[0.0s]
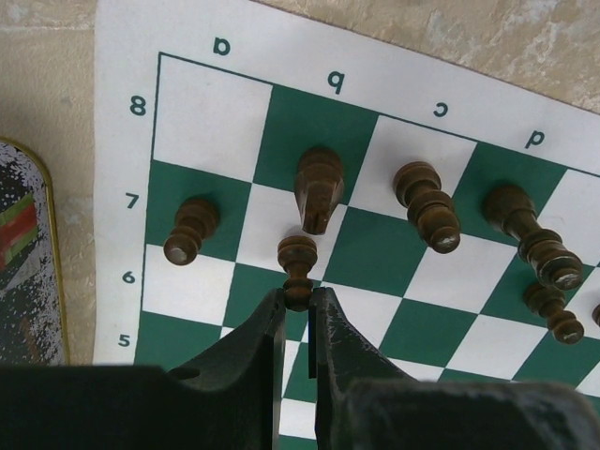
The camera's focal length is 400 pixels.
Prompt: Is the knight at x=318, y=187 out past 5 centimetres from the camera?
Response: yep

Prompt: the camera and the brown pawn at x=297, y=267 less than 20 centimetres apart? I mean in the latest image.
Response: yep

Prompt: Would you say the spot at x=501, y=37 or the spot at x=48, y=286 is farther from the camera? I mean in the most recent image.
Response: spot at x=48, y=286

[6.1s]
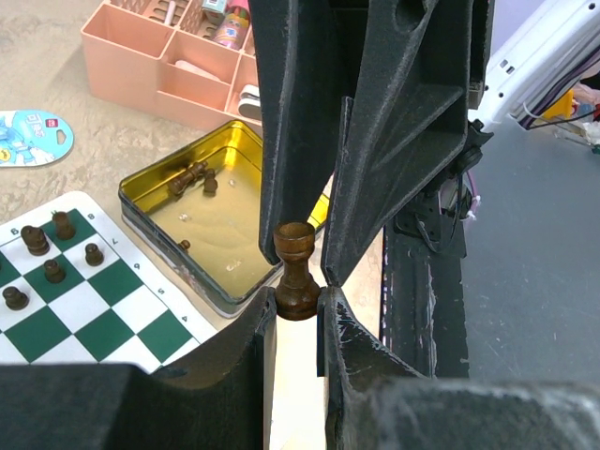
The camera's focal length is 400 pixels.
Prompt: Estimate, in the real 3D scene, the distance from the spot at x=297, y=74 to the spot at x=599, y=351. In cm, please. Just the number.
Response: 62.5

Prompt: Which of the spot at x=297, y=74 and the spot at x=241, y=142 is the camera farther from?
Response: spot at x=241, y=142

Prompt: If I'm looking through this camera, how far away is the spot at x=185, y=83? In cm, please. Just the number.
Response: 50.9

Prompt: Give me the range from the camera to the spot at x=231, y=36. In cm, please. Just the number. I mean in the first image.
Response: 12.7

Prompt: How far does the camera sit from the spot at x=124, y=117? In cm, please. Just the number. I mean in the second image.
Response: 51.2

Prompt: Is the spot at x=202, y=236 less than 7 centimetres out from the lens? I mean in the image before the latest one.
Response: nope

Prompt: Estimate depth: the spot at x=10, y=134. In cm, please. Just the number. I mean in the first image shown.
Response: 14.8

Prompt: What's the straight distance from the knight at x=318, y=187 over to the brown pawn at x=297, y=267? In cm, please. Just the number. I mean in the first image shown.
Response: 4.4

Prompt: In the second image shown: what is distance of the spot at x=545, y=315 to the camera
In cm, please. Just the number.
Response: 53.8

